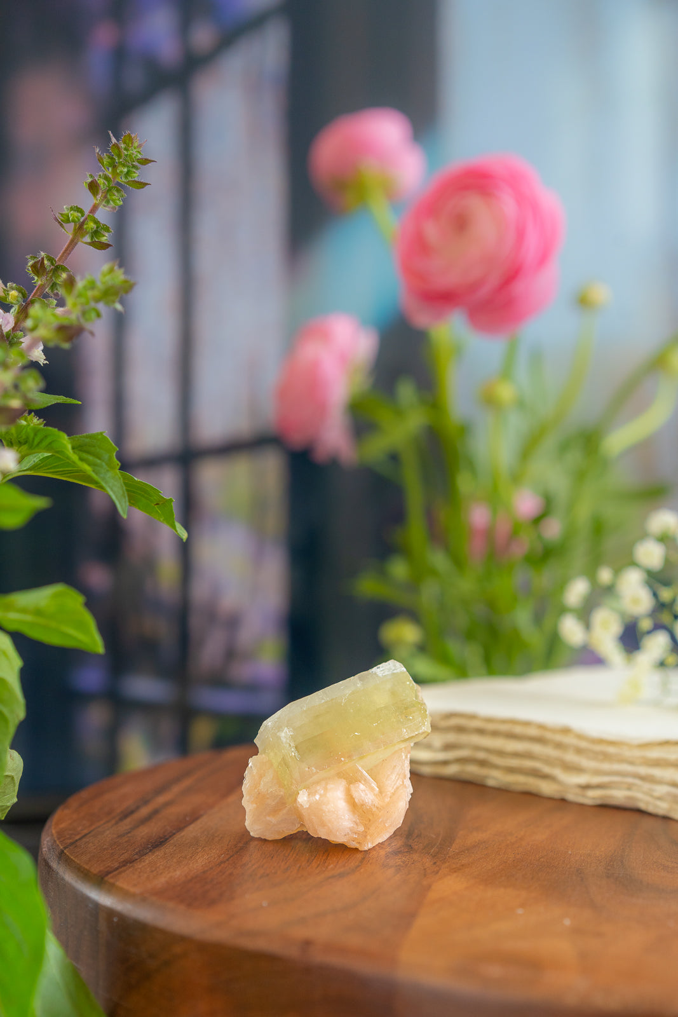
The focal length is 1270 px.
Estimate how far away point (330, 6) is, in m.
0.598
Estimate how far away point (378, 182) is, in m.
0.523
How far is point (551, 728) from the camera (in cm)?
33.2
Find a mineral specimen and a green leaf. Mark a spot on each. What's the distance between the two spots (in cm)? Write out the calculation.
Mineral specimen: at (339, 760), depth ≈ 28.1 cm
Green leaf: at (103, 465), depth ≈ 26.3 cm
Difference in the image plane ≈ 8.1 cm
Depth difference = 28.1 − 26.3 = 1.8 cm
Distance = √(difference in the image plane² + depth difference²) = √(8.1² + 1.8²) = 8.3 cm
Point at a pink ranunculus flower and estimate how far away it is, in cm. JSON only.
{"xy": [481, 246], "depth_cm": 45.5}
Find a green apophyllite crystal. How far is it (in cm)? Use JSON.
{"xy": [345, 727], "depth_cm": 28.3}
